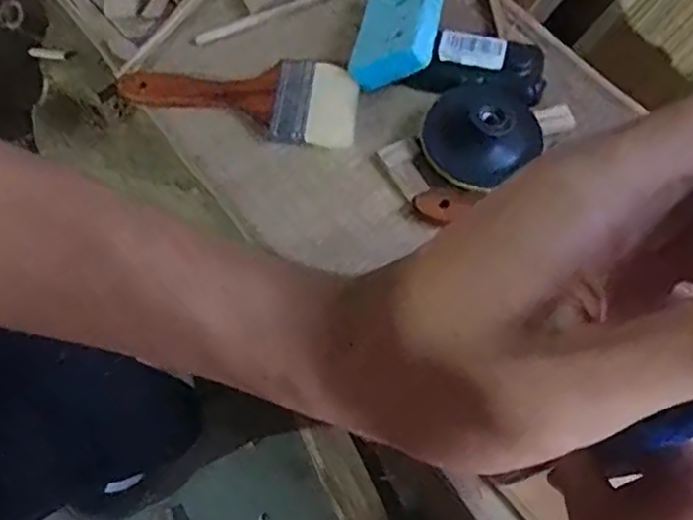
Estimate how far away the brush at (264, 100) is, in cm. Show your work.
Opposite edges: (117, 82), (357, 111)
Physical span across the line of sight: about 18.8 cm
Apparent span = sqrt((357 - 117)^2 + (111 - 82)^2) = 242 px
Focal length: about 650 px
Distance from the camera = focal length * physical span / apparent span = 650 * 18.8 / 242 = 50.5 cm
